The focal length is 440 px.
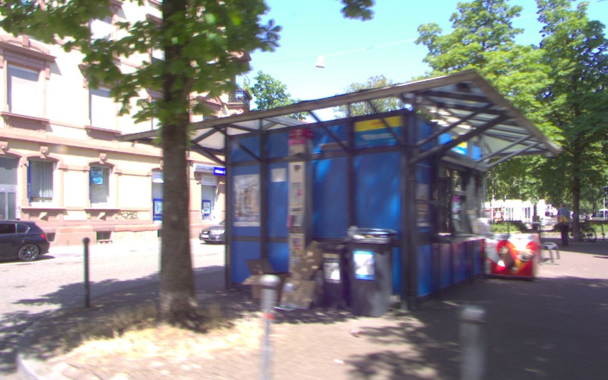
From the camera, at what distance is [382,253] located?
5.50 meters

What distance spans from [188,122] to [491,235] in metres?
6.16

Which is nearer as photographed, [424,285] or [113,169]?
[424,285]

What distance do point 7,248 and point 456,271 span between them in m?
14.5

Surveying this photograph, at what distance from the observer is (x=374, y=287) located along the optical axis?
5.49m

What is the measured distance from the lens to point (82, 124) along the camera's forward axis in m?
22.0

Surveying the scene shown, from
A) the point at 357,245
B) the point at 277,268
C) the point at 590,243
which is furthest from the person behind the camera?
the point at 590,243

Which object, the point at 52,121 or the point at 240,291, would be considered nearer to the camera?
the point at 240,291

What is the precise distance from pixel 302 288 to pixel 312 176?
1723 mm

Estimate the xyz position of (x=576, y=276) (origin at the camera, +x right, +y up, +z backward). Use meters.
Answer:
(5.87, -1.78, -9.04)

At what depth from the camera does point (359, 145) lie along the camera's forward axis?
650 centimetres

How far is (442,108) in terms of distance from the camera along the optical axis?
6.67 m

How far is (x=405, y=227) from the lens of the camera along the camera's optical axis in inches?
232

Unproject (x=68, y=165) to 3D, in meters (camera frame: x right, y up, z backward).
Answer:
(-10.89, 1.07, -21.36)

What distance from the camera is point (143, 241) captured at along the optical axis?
2357 centimetres

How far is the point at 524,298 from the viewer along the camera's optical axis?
6740mm

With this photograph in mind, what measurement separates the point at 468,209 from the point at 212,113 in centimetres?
520

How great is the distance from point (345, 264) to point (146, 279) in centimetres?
624

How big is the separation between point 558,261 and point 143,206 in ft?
65.7

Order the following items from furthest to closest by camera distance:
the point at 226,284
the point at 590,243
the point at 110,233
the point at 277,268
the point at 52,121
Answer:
the point at 110,233 > the point at 52,121 > the point at 590,243 > the point at 226,284 > the point at 277,268

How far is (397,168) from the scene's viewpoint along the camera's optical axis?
6106 millimetres

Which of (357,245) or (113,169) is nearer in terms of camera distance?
(357,245)

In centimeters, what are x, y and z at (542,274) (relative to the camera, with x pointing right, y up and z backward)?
(533, -181, -946)
